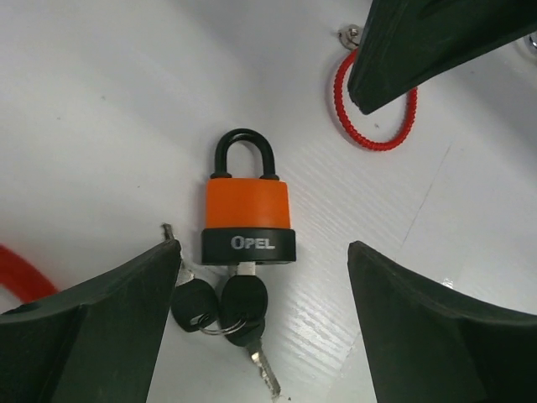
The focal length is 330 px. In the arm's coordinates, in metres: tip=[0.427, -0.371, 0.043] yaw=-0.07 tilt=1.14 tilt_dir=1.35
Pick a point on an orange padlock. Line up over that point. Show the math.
Orange padlock: at (247, 214)
Going straight down, the gripper lands at: (261, 247)
Error right in the image ~ -0.006 m
Error up in the image ~ 0.016 m
Image right, in the arm's axes = (cos(yaw), sin(yaw)) = (cos(-0.07), sin(-0.07)) = (0.998, -0.070)
Image up, in the arm's axes = (-sin(yaw), cos(yaw)) = (0.070, 0.998)
Move = error right * image right + error up * image up = -0.006 * (0.998, -0.070) + 0.016 * (0.070, 0.998) = (-0.005, 0.016) m
Target = tip + move = (0.427, -0.371) + (-0.005, 0.016) = (0.422, -0.355) m
Length of the move = sqrt((-0.005)**2 + 0.016**2) = 0.017 m
Lined up before the move (within 0.02 m)? 0.017 < 0.02, so yes
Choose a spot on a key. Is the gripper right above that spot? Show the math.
Key: at (195, 300)
Going straight down, the gripper lands at: (261, 247)
Error right in the image ~ -0.026 m
Error up in the image ~ -0.024 m
Image right, in the arm's axes = (cos(yaw), sin(yaw)) = (cos(-0.07), sin(-0.07)) = (0.998, -0.070)
Image up, in the arm's axes = (-sin(yaw), cos(yaw)) = (0.070, 0.998)
Move = error right * image right + error up * image up = -0.026 * (0.998, -0.070) + (-0.024) * (0.070, 0.998) = (-0.028, -0.022) m
Target = tip + move = (0.427, -0.371) + (-0.028, -0.022) = (0.399, -0.393) m
Length of the move = sqrt((-0.028)**2 + (-0.022)**2) = 0.036 m
Lined up (within 0.02 m)? 0.036 >= 0.02, so no
